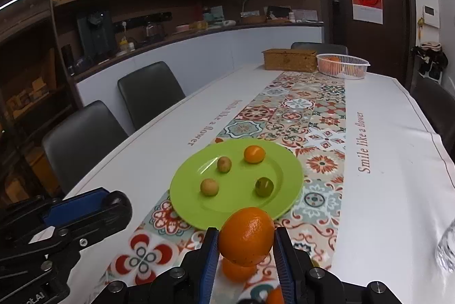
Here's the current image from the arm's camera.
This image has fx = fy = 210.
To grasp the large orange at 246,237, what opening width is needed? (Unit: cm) 2.9 cm
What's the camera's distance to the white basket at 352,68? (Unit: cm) 75.3 cm
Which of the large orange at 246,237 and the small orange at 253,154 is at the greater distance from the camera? the small orange
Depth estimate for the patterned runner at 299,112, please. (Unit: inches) 21.2 in
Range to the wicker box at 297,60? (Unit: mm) 862 mm
